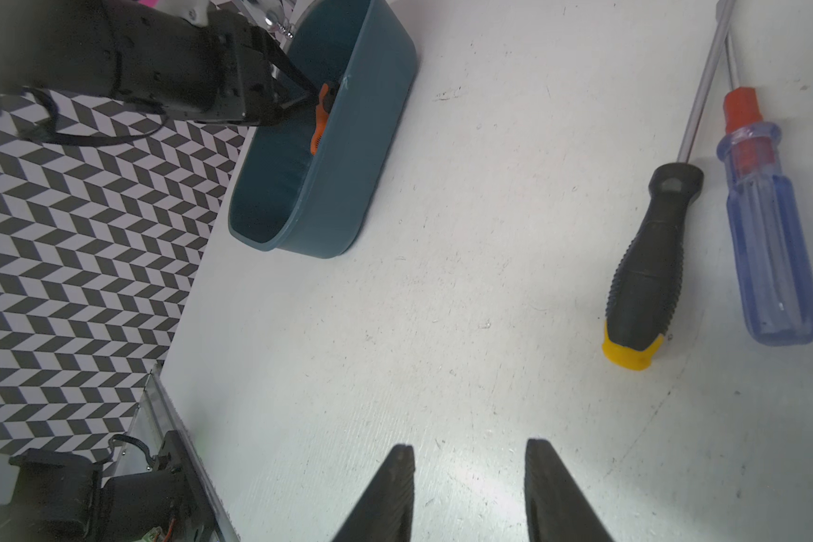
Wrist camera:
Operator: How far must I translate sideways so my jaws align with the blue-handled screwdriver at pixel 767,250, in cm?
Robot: It comes to 11.1 centimetres right.
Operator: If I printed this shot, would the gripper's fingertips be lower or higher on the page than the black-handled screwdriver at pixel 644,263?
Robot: In the shot, the gripper's fingertips appear lower than the black-handled screwdriver at pixel 644,263.
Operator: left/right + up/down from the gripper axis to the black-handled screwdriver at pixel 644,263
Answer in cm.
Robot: It's 7.8 centimetres right and 3.1 centimetres up.
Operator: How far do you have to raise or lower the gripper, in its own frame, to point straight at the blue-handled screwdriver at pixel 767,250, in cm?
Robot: Move 4.3 centimetres up.
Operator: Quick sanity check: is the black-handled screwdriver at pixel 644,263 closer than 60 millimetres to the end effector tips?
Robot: No.
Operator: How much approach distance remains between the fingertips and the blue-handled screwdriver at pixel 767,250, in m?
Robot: Around 0.044 metres forward.
